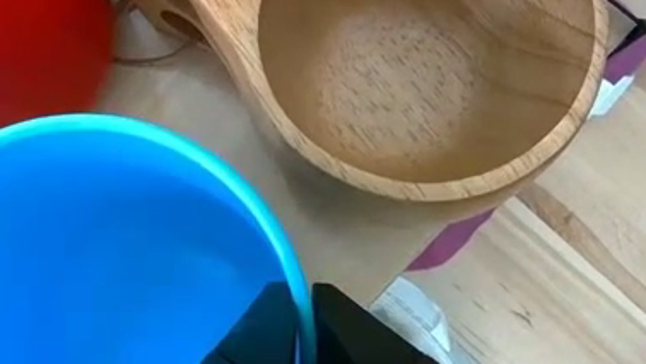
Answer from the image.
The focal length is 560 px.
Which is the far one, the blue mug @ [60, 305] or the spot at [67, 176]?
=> blue mug @ [60, 305]
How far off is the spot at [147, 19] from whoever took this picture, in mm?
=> 202
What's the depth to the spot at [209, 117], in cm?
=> 20.4
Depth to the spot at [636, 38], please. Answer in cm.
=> 20.8
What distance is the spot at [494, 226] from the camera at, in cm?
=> 34.6
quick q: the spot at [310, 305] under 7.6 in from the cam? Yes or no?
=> yes
